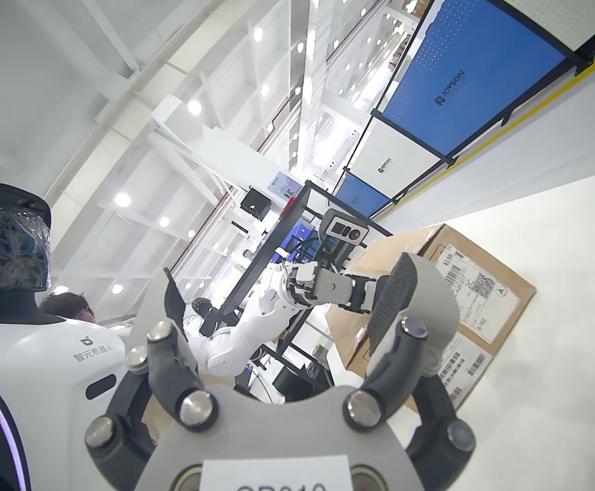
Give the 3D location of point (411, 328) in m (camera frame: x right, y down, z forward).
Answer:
(0.037, 0.026, 0.069)

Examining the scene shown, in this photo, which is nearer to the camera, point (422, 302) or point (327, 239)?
point (422, 302)

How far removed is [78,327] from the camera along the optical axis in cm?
39.7

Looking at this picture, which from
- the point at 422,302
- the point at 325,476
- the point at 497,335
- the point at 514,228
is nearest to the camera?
the point at 325,476

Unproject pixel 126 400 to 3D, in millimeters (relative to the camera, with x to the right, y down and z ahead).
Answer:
(-52, 50, 69)

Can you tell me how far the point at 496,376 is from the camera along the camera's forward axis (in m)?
0.27

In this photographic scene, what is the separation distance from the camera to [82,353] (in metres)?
0.35

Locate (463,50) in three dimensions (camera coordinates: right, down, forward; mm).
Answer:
(1402, -1568, 1651)

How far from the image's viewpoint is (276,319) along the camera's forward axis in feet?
1.43

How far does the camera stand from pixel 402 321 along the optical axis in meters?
0.07

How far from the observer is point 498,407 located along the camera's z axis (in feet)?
0.79

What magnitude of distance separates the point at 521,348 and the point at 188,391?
0.38 meters

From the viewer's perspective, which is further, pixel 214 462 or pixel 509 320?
pixel 509 320

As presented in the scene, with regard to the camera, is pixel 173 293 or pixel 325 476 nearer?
pixel 325 476

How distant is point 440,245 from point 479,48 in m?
2.38

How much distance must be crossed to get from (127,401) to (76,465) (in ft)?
1.30

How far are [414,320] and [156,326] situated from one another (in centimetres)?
8.8

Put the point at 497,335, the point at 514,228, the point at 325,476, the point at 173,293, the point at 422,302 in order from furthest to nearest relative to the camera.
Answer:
the point at 514,228 → the point at 497,335 → the point at 173,293 → the point at 422,302 → the point at 325,476

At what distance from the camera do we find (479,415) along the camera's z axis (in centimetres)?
25.6

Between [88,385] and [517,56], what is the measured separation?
2.84 metres

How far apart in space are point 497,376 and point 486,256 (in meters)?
0.15

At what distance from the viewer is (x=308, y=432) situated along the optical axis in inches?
2.14

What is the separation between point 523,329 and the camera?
0.889 ft
